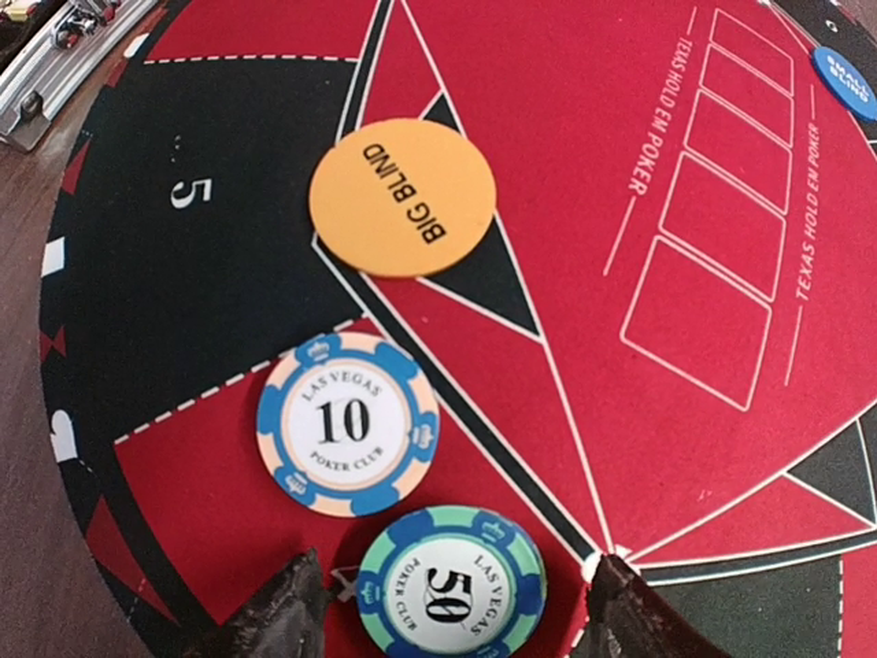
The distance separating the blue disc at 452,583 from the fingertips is 0.5 centimeters.
